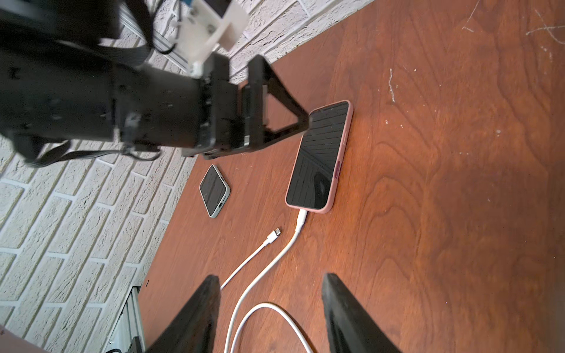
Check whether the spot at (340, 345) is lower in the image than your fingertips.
Yes.
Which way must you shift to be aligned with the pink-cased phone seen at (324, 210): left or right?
Right.
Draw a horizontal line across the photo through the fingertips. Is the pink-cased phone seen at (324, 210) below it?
No.
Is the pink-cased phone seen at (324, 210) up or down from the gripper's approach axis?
Down.
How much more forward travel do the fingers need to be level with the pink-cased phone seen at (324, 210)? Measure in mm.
131 millimetres.
